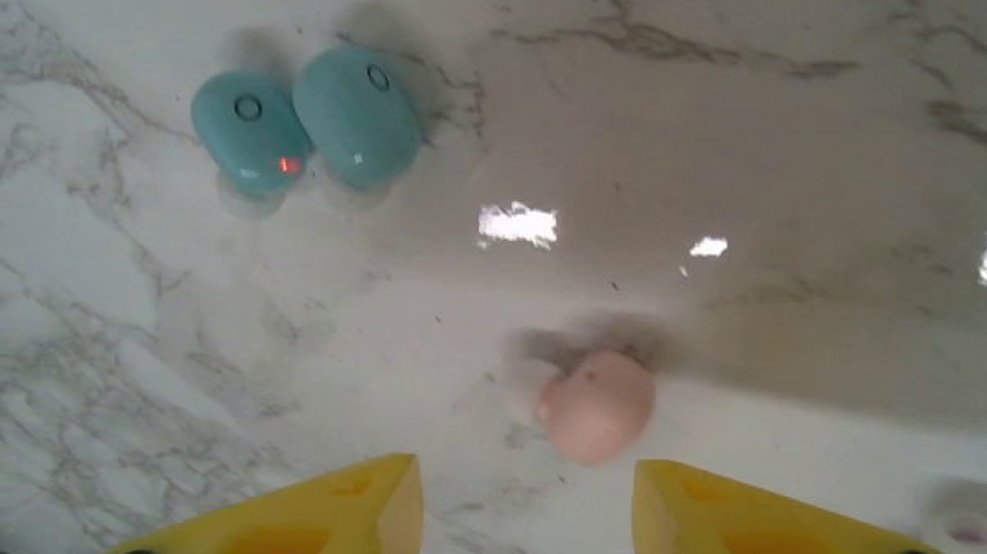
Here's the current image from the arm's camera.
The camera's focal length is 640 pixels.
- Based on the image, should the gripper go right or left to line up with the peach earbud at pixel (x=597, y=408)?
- Right.
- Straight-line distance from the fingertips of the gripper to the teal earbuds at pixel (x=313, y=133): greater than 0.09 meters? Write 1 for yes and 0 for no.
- 0
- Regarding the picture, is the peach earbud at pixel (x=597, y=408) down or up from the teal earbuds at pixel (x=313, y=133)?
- Down.
